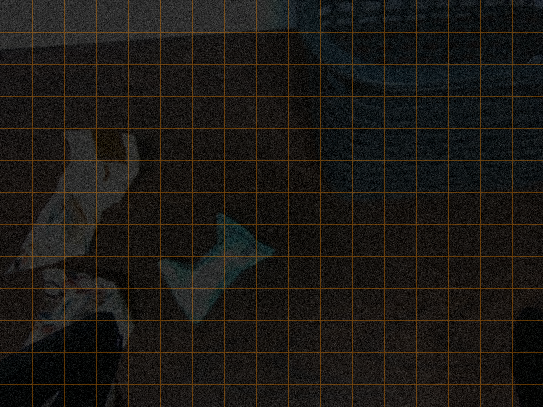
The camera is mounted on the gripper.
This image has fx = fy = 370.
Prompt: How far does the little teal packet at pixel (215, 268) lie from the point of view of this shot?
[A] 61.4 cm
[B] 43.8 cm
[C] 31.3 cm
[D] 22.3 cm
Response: B

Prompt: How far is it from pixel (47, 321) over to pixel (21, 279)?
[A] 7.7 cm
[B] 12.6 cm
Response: A

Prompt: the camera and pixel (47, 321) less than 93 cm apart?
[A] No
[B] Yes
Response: B

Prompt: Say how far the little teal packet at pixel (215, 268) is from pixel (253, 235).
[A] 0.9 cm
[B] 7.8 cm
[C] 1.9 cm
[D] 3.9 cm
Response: B

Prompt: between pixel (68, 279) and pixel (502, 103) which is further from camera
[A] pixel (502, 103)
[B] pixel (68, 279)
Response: B

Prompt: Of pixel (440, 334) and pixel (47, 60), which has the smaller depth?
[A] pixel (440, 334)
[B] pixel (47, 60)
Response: A

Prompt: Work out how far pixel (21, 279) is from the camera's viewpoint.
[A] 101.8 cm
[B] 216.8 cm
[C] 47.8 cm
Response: C

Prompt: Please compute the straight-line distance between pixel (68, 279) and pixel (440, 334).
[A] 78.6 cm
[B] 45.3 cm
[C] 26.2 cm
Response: B

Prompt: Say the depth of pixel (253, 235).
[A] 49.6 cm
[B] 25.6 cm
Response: A

